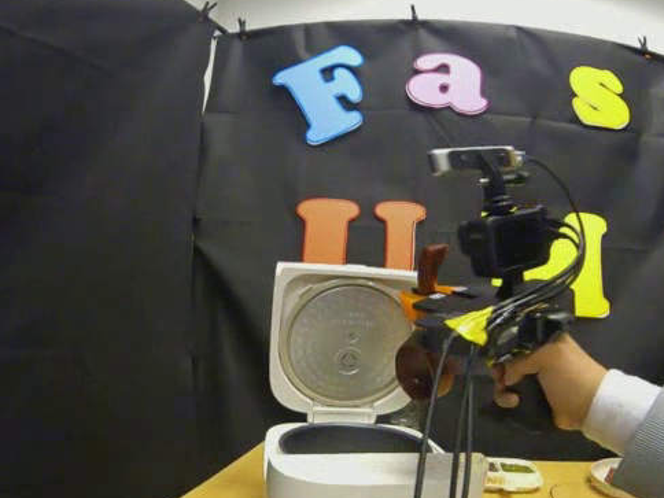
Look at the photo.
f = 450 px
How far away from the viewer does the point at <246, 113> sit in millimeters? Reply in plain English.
The camera's distance to the point at <246, 113> comes out to 1137 millimeters.
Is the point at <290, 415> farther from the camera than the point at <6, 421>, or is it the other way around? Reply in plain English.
Comparing the point at <6, 421> and the point at <290, 415>, the more distant object is the point at <290, 415>.
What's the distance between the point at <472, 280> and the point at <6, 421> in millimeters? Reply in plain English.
The point at <6, 421> lies at a distance from the point at <472, 280> of about 1008 millimeters.
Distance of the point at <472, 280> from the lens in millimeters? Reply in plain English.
Relative to the camera, the point at <472, 280> sits at a depth of 971 millimeters.
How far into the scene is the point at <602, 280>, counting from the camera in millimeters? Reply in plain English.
Looking through the camera, the point at <602, 280> is about 902 millimeters away.
